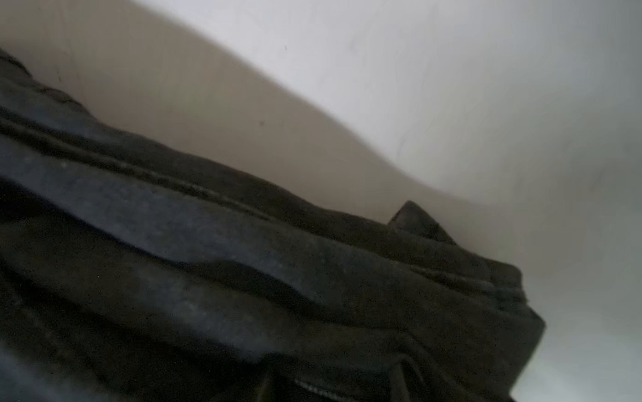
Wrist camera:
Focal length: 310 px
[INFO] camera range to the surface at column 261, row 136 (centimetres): 12.6
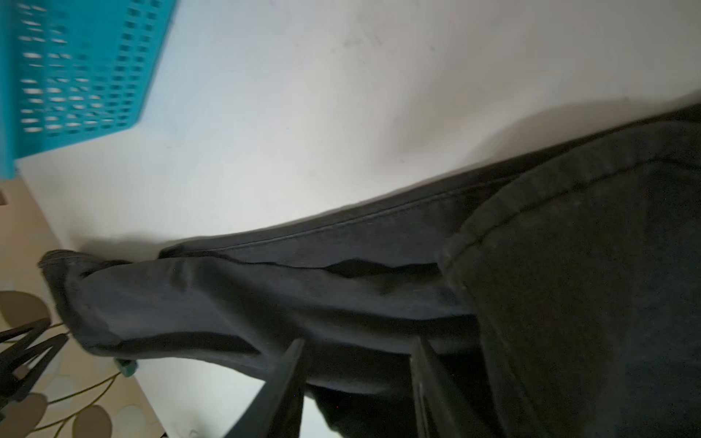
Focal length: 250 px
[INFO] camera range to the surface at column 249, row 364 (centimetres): 26.9
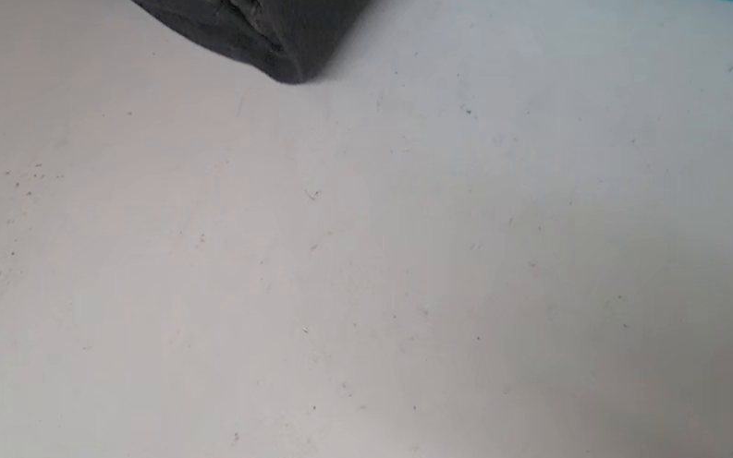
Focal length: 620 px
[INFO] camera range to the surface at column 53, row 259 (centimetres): 29.2
